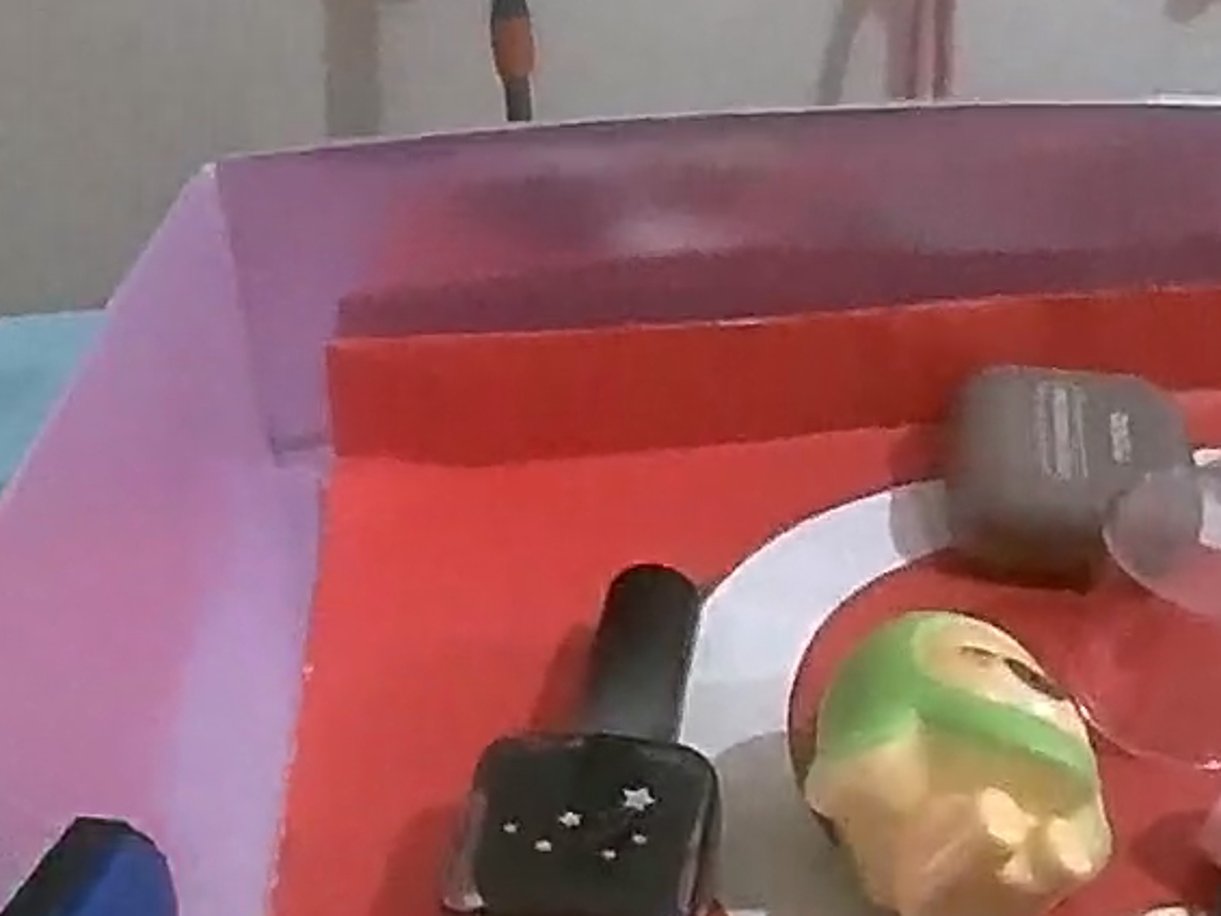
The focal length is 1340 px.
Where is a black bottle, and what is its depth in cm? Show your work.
Pixel: (593, 817)
Edges: (482, 756), (718, 811)
Apparent size = √((718 - 482)² + (811 - 756)²) = 242 px
True size ≈ 3.4 cm
Depth = focal length × true size / apparent size = 1340 × 3.4 / 242 = 18.8 cm
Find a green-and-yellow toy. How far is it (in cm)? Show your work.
Pixel: (949, 774)
Edges: (841, 857), (1066, 692)
Apparent size = √((1066 - 841)² + (857 - 692)²) = 279 px
True size ≈ 3.7 cm
Depth = focal length × true size / apparent size = 1340 × 3.7 / 279 = 17.8 cm
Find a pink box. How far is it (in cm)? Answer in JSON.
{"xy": [9, 644], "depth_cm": 14.5}
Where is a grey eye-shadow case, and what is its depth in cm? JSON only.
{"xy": [1057, 465], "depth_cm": 24.0}
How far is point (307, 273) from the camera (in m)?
0.26
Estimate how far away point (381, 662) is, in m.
0.23
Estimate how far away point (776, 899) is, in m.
0.18
